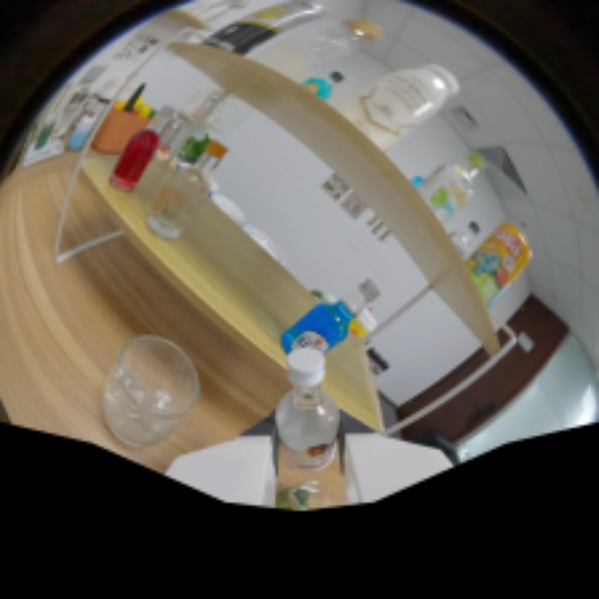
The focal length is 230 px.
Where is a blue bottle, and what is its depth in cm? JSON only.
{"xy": [322, 327], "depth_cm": 19.6}
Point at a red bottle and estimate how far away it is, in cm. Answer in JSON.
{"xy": [143, 145], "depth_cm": 14.2}
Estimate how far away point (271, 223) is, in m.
1.913
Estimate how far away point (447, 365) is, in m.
2.409
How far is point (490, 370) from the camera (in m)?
1.923
